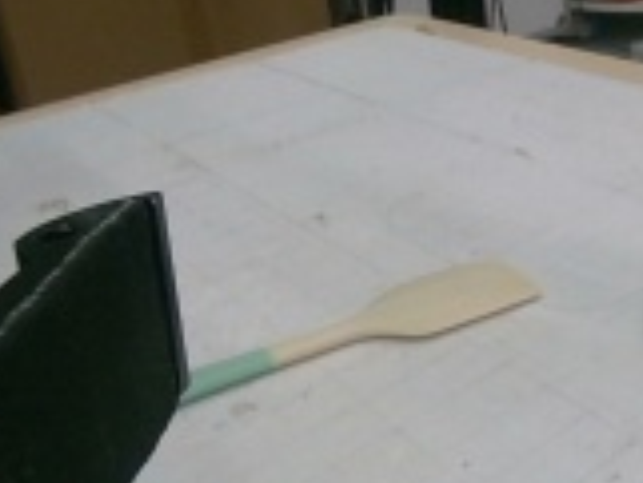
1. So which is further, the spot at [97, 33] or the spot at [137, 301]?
spot at [97, 33]
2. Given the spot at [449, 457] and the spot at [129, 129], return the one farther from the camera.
spot at [129, 129]
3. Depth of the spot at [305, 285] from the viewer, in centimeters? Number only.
37.4
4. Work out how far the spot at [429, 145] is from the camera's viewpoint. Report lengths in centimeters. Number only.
49.3
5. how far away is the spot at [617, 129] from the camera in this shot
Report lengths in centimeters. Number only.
46.8
